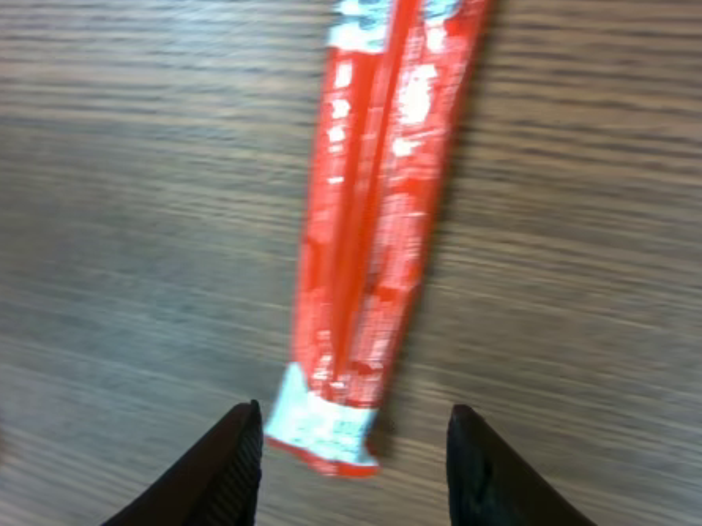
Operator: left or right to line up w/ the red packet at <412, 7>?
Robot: right
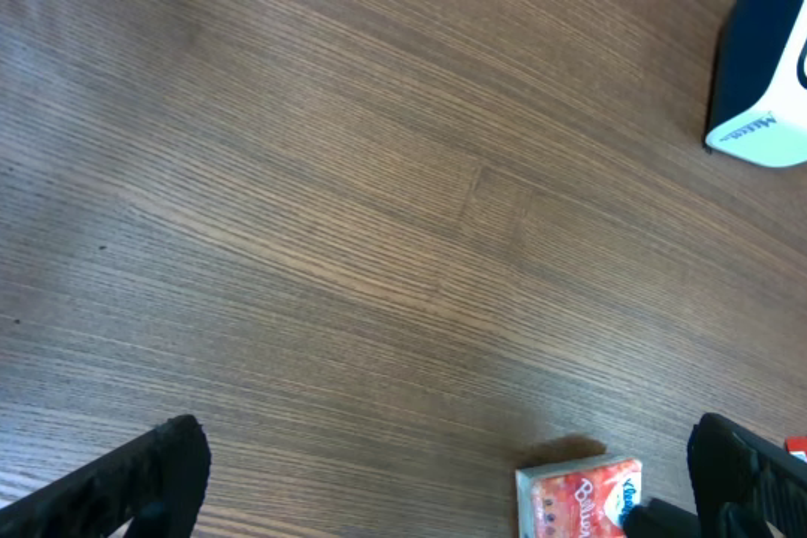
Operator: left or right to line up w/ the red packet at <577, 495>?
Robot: right
